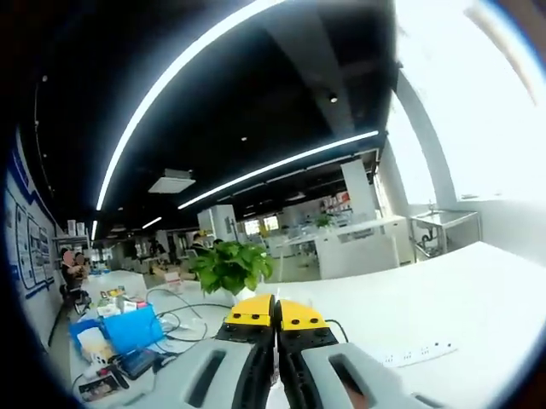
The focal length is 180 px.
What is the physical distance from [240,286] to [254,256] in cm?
13.9

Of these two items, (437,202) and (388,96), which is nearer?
(437,202)

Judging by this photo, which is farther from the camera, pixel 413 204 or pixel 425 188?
pixel 413 204

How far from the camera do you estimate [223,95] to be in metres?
1.815

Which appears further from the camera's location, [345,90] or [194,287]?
[345,90]

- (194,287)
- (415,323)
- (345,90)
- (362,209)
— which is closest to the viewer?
(415,323)

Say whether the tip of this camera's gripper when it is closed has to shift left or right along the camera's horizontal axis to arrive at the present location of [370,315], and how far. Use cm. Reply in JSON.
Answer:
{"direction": "right", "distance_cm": 25.0}

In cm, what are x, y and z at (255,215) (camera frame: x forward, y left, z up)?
(506.6, 81.7, -13.8)

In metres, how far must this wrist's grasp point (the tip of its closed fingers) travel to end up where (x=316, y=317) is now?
0.050

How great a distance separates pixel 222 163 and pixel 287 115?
1714 millimetres

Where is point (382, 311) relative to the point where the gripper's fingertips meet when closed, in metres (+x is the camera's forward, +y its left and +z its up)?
(0.304, -0.289, -0.255)

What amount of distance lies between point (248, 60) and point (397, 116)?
2438 millimetres

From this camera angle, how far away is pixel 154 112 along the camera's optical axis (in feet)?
5.333

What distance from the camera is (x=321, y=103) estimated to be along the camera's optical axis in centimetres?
231.4

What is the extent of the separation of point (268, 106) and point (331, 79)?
0.955m

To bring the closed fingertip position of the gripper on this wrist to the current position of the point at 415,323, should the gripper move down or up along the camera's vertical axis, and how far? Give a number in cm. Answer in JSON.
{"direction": "down", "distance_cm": 23.7}

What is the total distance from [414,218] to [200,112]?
3040 millimetres

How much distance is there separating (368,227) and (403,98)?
6.893 ft

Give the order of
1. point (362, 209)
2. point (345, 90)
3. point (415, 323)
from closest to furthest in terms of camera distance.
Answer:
1. point (415, 323)
2. point (345, 90)
3. point (362, 209)

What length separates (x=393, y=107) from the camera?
2308 millimetres

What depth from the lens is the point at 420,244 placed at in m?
1.826

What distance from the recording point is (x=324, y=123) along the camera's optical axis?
283.0cm

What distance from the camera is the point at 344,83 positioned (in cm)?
191.1

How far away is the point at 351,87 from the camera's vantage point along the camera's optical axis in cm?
199.7

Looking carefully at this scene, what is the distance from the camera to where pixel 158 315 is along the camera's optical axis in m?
0.617

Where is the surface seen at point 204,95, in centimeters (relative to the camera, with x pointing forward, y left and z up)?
(171.6, 97.4, 139.2)

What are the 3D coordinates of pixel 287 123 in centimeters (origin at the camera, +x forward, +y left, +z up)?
(270.9, -4.1, 140.5)
